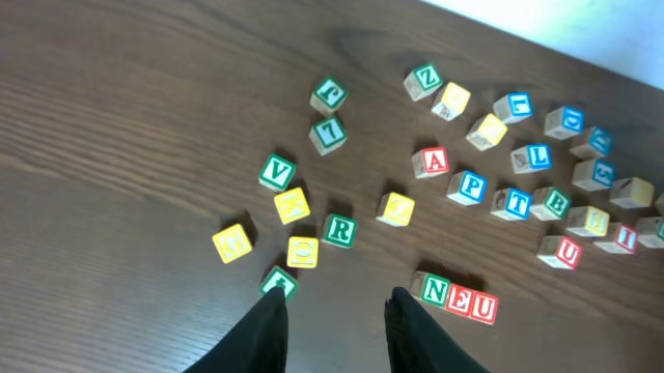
Set the gripper width for the yellow block at x=231, y=241: how wide is it? No need to be exact.

3 centimetres

